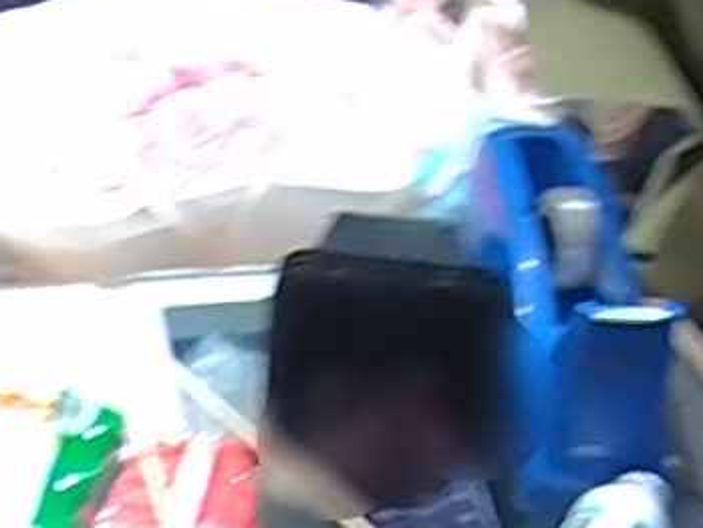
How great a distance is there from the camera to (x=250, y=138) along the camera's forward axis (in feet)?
3.180

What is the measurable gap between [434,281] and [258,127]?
1.529 feet

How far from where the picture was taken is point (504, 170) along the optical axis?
65.5 cm

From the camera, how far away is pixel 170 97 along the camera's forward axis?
100.6 centimetres

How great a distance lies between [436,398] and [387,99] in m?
0.577

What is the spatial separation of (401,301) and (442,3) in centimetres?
110.1

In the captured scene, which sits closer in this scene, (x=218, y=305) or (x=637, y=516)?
(x=637, y=516)

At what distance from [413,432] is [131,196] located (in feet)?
1.433

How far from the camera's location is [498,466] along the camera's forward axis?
54.3cm

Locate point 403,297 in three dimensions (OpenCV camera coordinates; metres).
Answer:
(0.023, 0.015, 0.530)

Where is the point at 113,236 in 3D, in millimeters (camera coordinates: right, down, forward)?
(-170, -20, 849)

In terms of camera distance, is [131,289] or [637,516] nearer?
[637,516]

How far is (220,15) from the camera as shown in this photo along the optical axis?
1156 mm

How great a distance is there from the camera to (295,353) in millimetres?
531

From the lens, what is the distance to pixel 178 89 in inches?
40.51

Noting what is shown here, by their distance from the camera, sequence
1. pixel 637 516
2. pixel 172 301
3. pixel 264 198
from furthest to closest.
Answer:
pixel 264 198, pixel 172 301, pixel 637 516

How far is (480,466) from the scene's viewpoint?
21.24 inches

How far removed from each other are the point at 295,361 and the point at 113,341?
0.528 ft

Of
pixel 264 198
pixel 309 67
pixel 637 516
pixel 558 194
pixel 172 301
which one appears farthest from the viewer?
pixel 309 67

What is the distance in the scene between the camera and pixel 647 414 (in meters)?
0.545

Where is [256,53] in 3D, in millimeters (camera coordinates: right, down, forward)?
(-85, -186, 1079)

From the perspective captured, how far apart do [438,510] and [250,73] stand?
605mm
